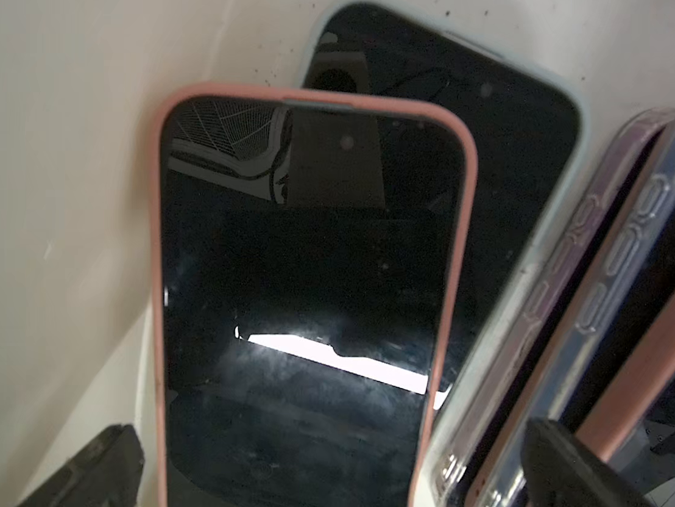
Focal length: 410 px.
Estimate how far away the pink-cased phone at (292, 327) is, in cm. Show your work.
Real size ~ 8.1 cm
Edge pixels: (151, 327), (449, 327)
Apparent size = 449 - 151 = 298 px
Depth = focal length * real size / apparent size = 410 * 8.1 / 298 = 11.1 cm
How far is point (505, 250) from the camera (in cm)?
11.5
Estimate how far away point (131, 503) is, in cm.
9.3
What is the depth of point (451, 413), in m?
0.14
